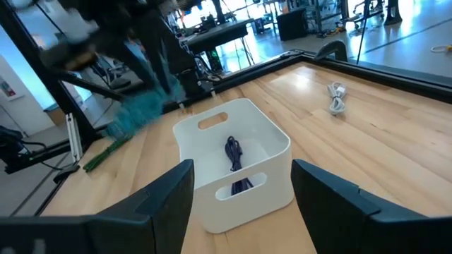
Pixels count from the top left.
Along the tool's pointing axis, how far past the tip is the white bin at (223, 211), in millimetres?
Still 118 mm.
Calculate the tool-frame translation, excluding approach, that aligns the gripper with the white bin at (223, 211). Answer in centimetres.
Go 1.1 cm to the left and 12.7 cm down.
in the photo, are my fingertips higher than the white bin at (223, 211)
Yes.
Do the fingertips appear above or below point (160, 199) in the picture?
The fingertips appear above point (160, 199) in the picture.
